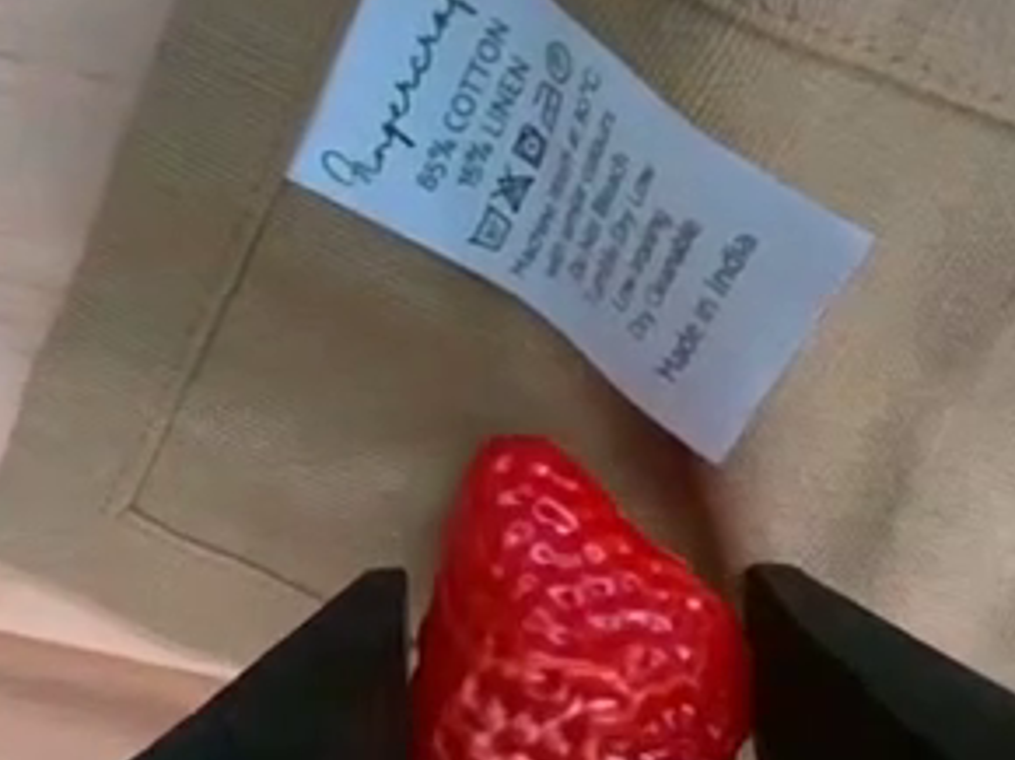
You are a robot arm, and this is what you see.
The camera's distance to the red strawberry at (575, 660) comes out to 91 mm.
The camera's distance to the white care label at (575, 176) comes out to 92 mm.
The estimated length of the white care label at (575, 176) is 44 mm.
